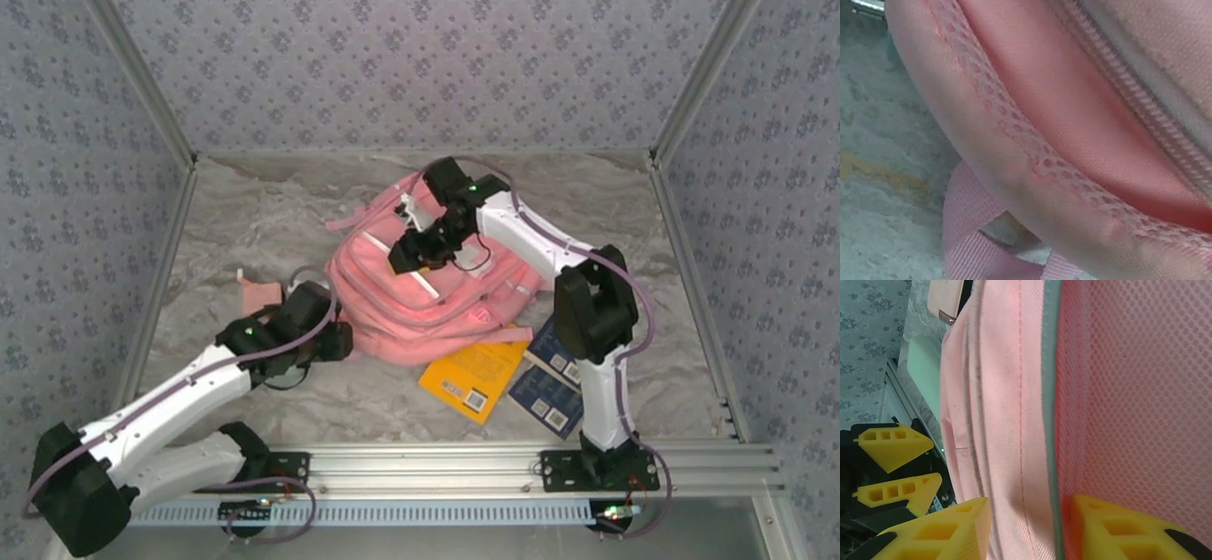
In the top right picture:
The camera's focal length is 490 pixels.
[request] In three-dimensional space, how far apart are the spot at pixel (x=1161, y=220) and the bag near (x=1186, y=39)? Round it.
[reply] 4 cm
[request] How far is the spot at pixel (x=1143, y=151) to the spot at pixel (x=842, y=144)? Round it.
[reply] 12 cm
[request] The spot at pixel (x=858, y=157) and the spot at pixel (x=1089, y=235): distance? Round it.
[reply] 11 cm
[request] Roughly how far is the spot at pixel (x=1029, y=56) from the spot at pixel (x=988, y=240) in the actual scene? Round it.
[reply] 10 cm
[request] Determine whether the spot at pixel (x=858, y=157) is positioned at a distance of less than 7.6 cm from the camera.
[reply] no
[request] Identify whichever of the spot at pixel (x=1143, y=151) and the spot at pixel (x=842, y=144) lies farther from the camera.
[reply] the spot at pixel (x=842, y=144)
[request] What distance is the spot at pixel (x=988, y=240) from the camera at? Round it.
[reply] 19 cm
